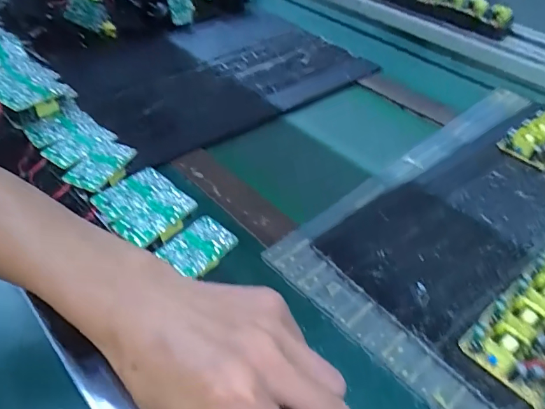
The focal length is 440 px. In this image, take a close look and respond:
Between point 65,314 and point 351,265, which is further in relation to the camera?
point 351,265

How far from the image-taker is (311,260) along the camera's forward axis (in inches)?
17.44

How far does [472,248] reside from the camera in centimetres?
46.3

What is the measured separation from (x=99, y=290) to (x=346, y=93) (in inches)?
21.43

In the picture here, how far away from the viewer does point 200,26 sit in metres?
0.809

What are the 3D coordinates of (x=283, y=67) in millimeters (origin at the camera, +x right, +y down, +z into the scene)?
(20, -241, 779)

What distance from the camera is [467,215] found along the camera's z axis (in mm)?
497

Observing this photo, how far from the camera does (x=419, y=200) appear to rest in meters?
0.495

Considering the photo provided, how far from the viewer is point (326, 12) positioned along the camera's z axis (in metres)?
0.918

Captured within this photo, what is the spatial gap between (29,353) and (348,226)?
32.4 cm

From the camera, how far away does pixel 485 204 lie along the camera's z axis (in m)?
0.499

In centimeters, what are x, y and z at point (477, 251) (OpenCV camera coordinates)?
(21.6, 5.0, 46.0)

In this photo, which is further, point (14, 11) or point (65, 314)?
point (14, 11)

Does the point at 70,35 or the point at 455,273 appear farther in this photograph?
the point at 70,35

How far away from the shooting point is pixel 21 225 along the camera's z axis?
27.5 centimetres

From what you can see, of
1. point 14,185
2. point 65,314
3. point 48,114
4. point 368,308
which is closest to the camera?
point 65,314

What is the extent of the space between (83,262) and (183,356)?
0.088 meters

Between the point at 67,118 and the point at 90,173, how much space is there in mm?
100

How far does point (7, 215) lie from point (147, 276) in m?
0.102

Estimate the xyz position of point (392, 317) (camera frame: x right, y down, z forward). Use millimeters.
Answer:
(107, 101, 393)

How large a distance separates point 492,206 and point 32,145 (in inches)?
19.57

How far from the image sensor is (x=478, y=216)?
1.619 ft

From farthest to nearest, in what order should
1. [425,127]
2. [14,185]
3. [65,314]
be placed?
1. [425,127]
2. [14,185]
3. [65,314]
